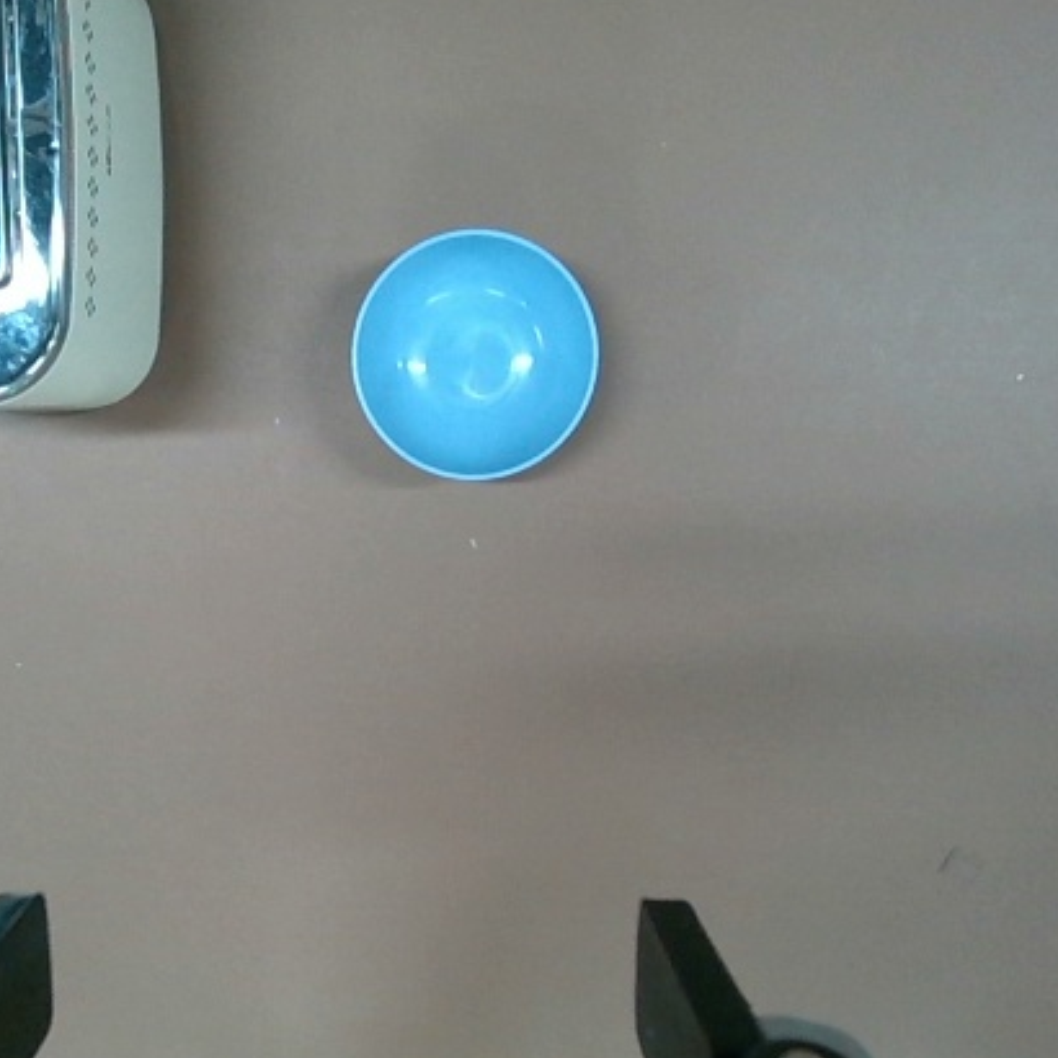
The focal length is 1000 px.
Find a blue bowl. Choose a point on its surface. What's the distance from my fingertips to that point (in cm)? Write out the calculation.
Where the fingertips would meet: pixel (342, 959), depth: about 16.4 cm
Blue bowl: pixel (476, 344), depth: about 58.0 cm
Ahead = object depth - fingertip depth = 58.0 - 16.4 = 41.6 cm
Right of the fingertips: about 5.1 cm
Down from the fingertips: about -20.0 cm
Straight-line distance = sqrt(ahead^2 + right^2 + down^2) = sqrt(41.6^2 + 5.1^2 + (-20.0)^2) = 46.4 cm
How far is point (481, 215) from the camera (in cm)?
58.0
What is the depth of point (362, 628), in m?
0.62
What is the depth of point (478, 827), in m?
0.63
